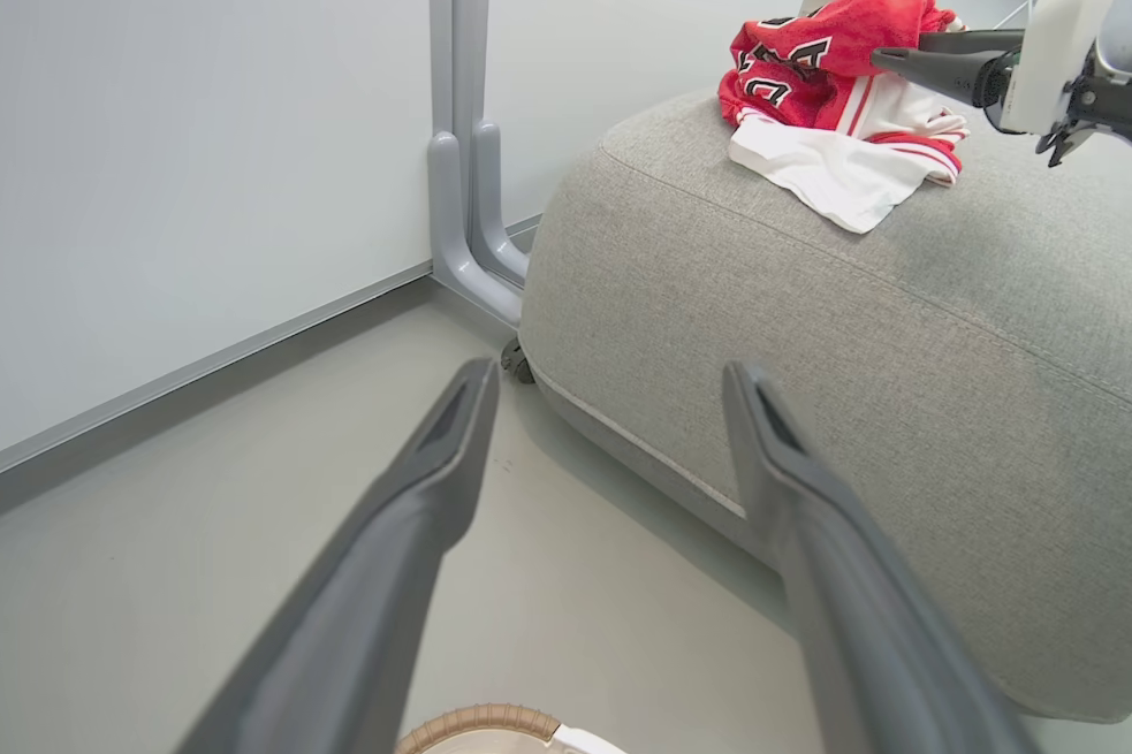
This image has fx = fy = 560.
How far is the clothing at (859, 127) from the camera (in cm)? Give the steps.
Physical span: about 14.4 cm
Endpoints: (814, 13), (892, 207)
Span in the image = sqrt((892 - 814)^2 + (207 - 13)^2) = 209 px
Distance = focal length * physical span / span in the image = 560 * 14.4 / 209 = 38.6 cm
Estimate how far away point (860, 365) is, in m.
0.35
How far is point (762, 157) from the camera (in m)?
0.39
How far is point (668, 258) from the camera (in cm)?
40.5
